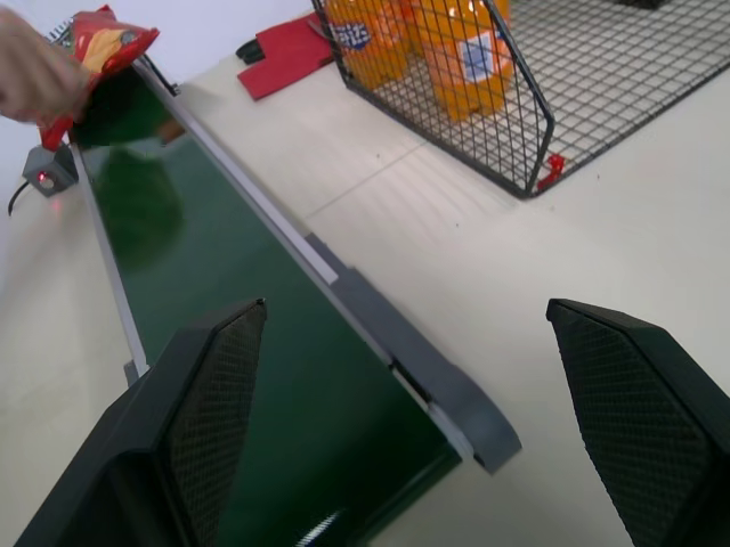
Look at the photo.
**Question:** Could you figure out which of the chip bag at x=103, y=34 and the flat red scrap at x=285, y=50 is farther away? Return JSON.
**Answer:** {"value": "flat red scrap"}

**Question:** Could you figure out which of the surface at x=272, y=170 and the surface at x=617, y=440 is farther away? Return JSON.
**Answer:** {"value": "surface at x=272, y=170"}

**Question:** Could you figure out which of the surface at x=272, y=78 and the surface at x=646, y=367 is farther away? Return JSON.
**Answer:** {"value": "surface at x=272, y=78"}

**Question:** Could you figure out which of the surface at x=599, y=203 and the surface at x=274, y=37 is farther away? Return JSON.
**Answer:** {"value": "surface at x=274, y=37"}

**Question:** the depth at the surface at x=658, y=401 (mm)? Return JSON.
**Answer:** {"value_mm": 67}

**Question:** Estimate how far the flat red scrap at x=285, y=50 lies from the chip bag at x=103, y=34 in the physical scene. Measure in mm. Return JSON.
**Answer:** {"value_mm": 193}

